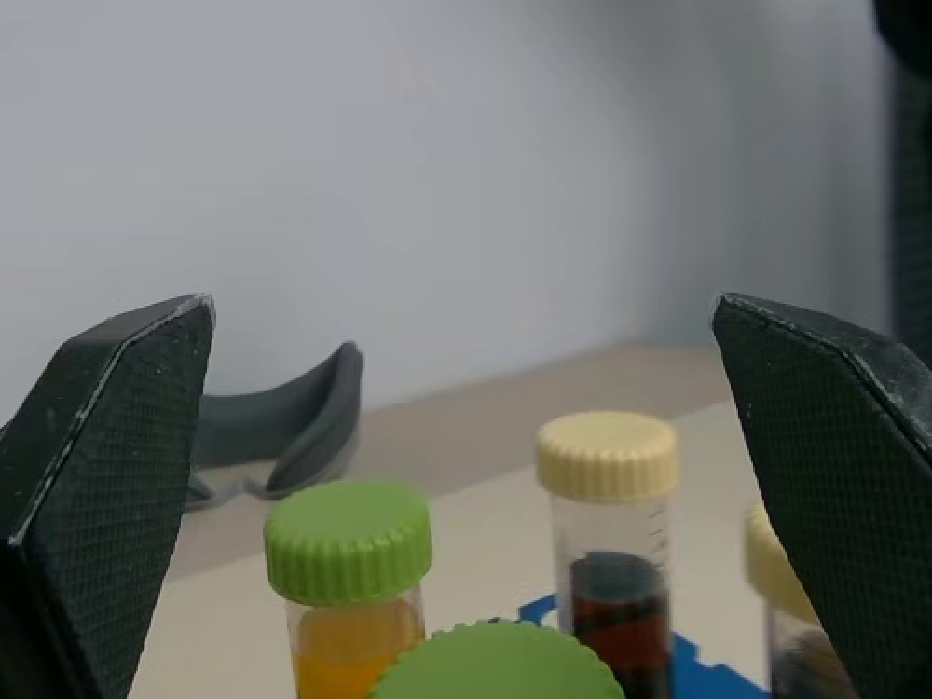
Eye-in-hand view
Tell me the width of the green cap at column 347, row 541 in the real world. 3.4 centimetres
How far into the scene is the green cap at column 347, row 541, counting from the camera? 14.7 centimetres
